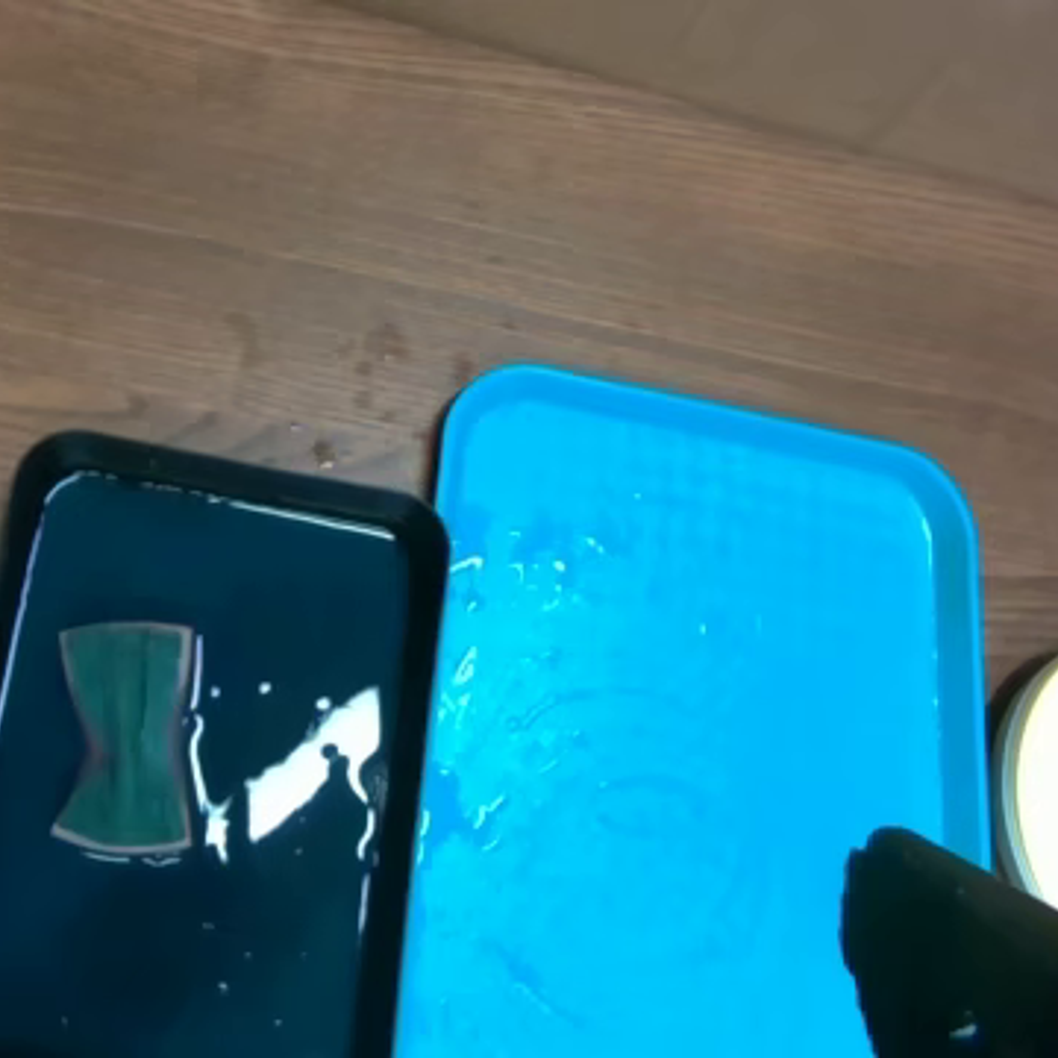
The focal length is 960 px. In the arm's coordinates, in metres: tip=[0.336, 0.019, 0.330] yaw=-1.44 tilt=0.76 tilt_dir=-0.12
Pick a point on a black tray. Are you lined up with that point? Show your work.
Black tray: at (386, 971)
Spot straight below the gripper: (204, 814)
Offset right in the picture ≈ 0.077 m
Offset up in the picture ≈ -0.063 m
Picture right, in the arm's axes = (cos(yaw), sin(yaw)) = (cos(-1.44), sin(-1.44)) = (0.130, -0.991)
Picture up, in the arm's axes = (-sin(yaw), cos(yaw)) = (0.991, 0.130)
Move = offset right * picture right + offset up * picture up = 0.077 * (0.130, -0.991) + (-0.063) * (0.991, 0.130) = (-0.052, -0.084) m
Target = tip + move = (0.336, 0.019) + (-0.052, -0.084) = (0.284, -0.065) m
Length of the move = sqrt((-0.052)^2 + (-0.084)^2) = 0.099 m
Lined up (within 0.02 m)? 0.099 >= 0.02, so no
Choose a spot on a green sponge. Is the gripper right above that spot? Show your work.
Green sponge: at (127, 733)
Spot straight below the gripper: (204, 814)
Offset right in the picture ≈ -0.033 m
Offset up in the picture ≈ 0.032 m
Picture right, in the arm's axes = (cos(yaw), sin(yaw)) = (cos(-1.44), sin(-1.44)) = (0.130, -0.991)
Picture up, in the arm's axes = (-sin(yaw), cos(yaw)) = (0.991, 0.130)
Move = offset right * picture right + offset up * picture up = -0.033 * (0.130, -0.991) + 0.032 * (0.991, 0.130) = (0.027, 0.037) m
Target = tip + move = (0.336, 0.019) + (0.027, 0.037) = (0.363, 0.056) m
Length of the move = sqrt(0.027^2 + 0.037^2) = 0.046 m
Lined up (within 0.02 m)? 0.046 >= 0.02, so no
